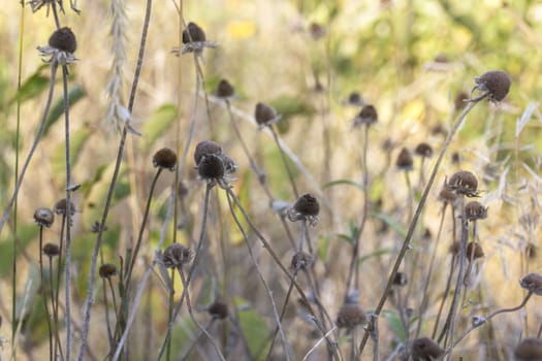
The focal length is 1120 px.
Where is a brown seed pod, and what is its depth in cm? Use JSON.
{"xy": [493, 85], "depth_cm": 54.4}
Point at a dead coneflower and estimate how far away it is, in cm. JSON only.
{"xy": [60, 46], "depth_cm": 54.0}
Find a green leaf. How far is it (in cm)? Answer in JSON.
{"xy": [60, 106], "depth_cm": 71.5}
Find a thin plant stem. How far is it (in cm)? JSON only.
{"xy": [418, 216], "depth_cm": 49.8}
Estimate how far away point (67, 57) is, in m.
0.540
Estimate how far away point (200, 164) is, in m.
0.533
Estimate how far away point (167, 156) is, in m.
0.571
